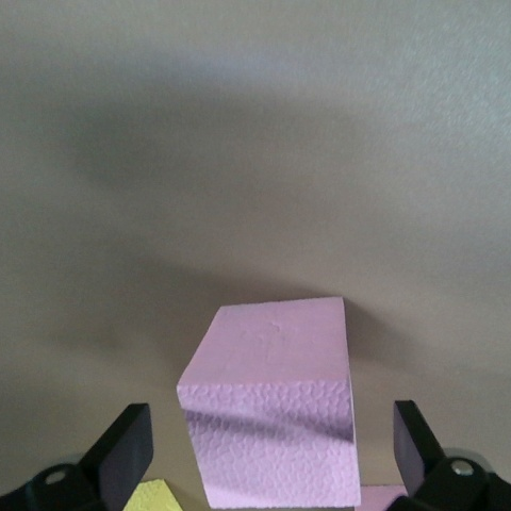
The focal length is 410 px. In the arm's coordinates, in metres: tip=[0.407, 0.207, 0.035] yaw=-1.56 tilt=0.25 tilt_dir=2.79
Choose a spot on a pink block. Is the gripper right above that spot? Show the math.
Pink block: pixel (273, 410)
Where the gripper would land: (273, 407)
Offset right in the picture ≈ 0.003 m
Offset up in the picture ≈ 0.018 m
Picture right, in the arm's axes = (cos(yaw), sin(yaw)) = (cos(-1.56), sin(-1.56)) = (0.011, -1.000)
Picture up, in the arm's axes = (-sin(yaw), cos(yaw)) = (1.000, 0.011)
Move = offset right × picture right + offset up × picture up = 0.003 × (0.011, -1.000) + 0.018 × (1.000, 0.011) = (0.018, -0.003) m
New position = tip + move = (0.407, 0.207) + (0.018, -0.003) = (0.425, 0.204) m
Length of the move = √(0.018² + (-0.003)²) = 0.018 m
Lined up (within 0.02 m)? 0.018 < 0.02, so yes
